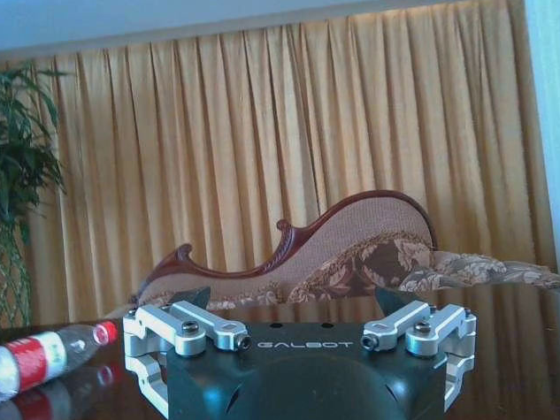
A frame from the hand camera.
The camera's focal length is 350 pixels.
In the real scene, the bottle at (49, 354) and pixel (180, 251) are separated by 150.9cm, point to point.
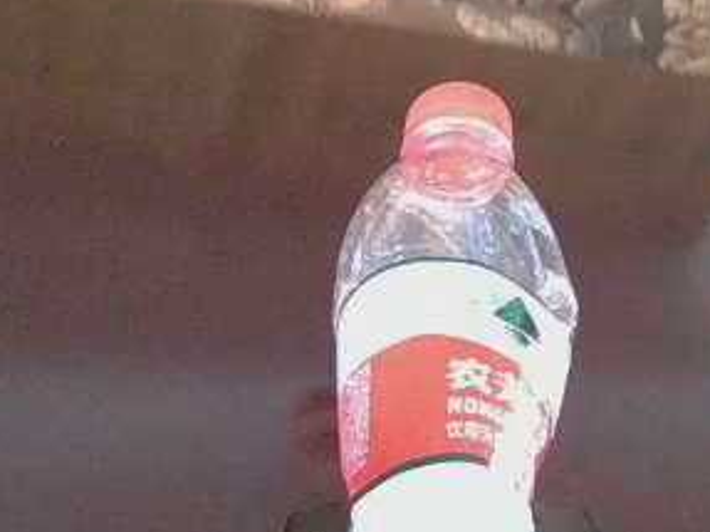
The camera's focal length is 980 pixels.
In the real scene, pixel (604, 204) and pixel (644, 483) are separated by 14.5cm, point to point.
